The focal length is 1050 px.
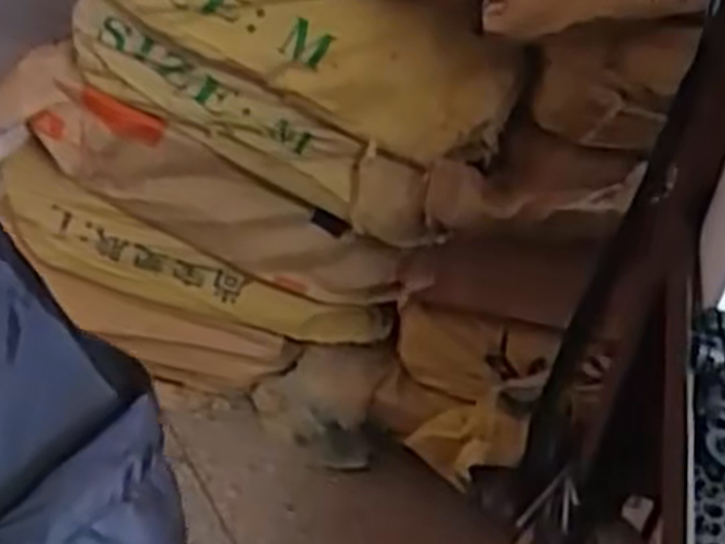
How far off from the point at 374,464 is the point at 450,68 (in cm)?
57.6

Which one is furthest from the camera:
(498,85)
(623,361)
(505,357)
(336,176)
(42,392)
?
(505,357)

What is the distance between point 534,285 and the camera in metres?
1.211

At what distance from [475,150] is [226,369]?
0.564 metres

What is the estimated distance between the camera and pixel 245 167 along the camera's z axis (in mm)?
1214

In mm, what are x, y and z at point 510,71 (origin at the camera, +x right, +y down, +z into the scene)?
(152, -207, 1070)

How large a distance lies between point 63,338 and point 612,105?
800 mm

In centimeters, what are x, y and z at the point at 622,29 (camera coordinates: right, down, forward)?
(24.4, -22.9, 98.1)

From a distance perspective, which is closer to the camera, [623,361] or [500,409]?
[623,361]

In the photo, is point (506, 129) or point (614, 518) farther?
point (506, 129)

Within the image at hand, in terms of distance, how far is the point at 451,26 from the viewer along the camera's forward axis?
1013 millimetres

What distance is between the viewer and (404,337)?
133.9 centimetres

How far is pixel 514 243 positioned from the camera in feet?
3.870

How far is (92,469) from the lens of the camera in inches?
11.07

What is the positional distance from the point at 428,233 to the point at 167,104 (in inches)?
13.36

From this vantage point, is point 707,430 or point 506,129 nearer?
point 707,430

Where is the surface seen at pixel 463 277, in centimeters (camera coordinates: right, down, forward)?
(11.8, 0.4, 124.2)

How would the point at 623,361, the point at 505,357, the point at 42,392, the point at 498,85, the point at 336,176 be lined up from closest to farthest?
the point at 42,392 → the point at 623,361 → the point at 498,85 → the point at 336,176 → the point at 505,357

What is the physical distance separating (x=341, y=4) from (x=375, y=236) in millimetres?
283

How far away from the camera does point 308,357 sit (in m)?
1.413

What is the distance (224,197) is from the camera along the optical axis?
1.282 m

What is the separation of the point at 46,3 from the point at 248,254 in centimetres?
79.5

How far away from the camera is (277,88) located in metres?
1.120
